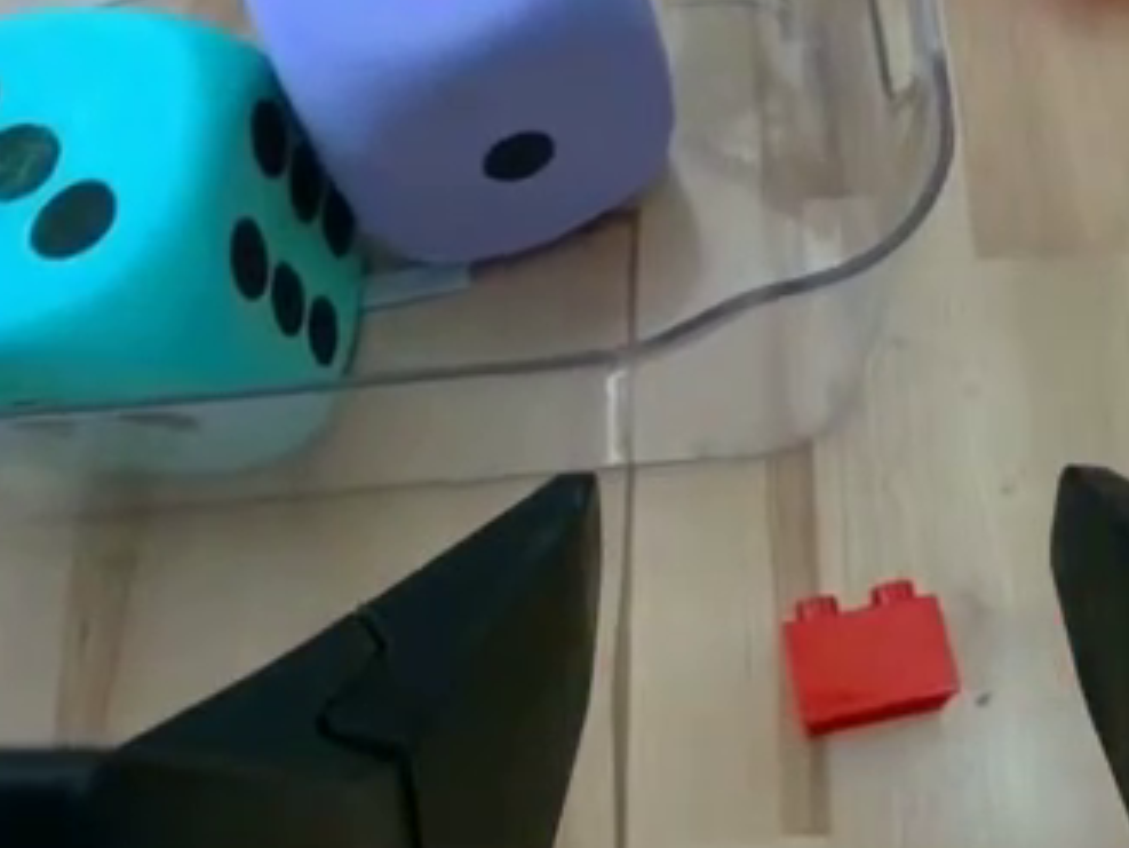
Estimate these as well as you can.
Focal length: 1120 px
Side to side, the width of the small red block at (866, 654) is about 0.021 m.
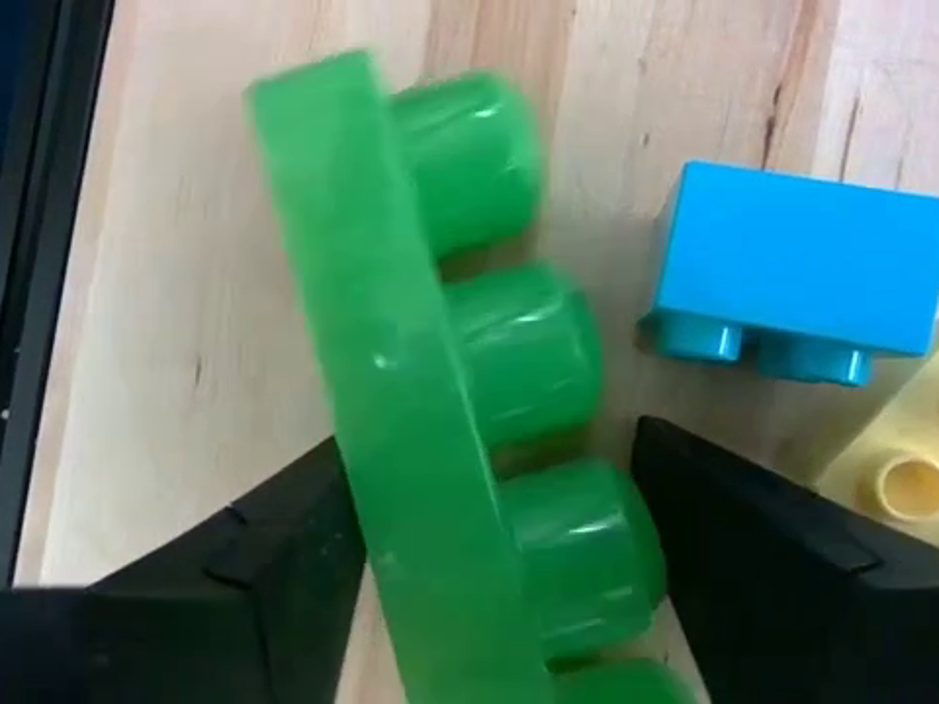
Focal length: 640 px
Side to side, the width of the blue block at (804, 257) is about 0.031 m.
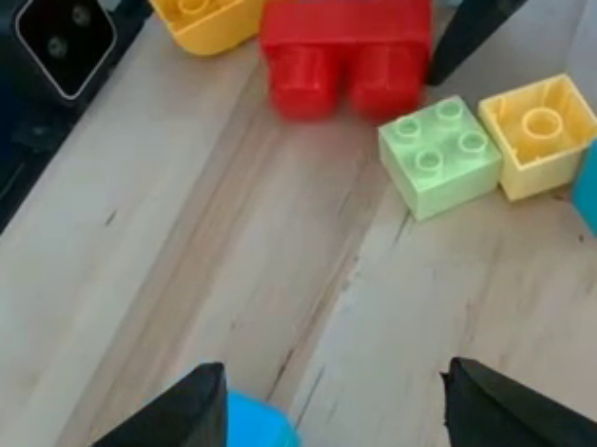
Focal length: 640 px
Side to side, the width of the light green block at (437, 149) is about 0.034 m.
